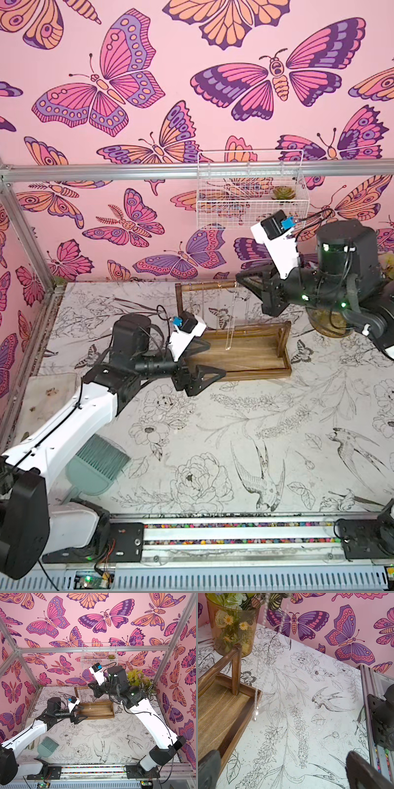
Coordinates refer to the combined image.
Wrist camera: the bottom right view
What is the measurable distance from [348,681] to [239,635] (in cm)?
45.7

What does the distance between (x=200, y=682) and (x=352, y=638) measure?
0.65m

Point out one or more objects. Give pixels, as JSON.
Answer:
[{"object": "thin silver necklace", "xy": [263, 620]}]

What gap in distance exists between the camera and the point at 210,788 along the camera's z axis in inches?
3.20

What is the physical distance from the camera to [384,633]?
0.62m

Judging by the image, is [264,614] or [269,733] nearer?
[269,733]

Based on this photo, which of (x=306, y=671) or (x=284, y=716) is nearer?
(x=284, y=716)

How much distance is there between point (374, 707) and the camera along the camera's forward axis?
52.8cm

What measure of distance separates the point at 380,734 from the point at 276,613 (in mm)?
650

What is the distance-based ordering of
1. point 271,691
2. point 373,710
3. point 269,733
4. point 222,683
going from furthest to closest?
point 373,710
point 271,691
point 222,683
point 269,733

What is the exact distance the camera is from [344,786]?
339mm

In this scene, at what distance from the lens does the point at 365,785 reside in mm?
88

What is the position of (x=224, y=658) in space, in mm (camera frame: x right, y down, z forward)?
(-137, -59, 251)

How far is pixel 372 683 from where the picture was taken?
2.108 ft

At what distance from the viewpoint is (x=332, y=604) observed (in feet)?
1.96

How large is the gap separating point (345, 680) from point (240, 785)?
50.3cm

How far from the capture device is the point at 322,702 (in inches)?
18.88

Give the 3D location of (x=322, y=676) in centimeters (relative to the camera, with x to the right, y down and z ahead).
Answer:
(10.2, -5.5, 57.0)
